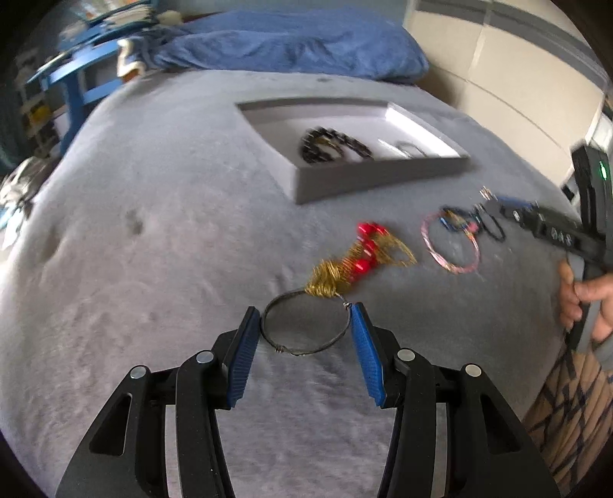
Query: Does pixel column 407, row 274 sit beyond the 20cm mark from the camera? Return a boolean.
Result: False
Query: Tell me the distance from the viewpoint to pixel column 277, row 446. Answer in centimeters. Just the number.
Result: 8.6
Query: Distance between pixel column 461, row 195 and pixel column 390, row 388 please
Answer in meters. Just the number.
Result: 0.282
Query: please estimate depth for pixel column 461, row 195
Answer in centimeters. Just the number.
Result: 25.3
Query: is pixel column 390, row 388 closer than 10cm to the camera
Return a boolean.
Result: True
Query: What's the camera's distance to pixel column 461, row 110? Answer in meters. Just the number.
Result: 1.136
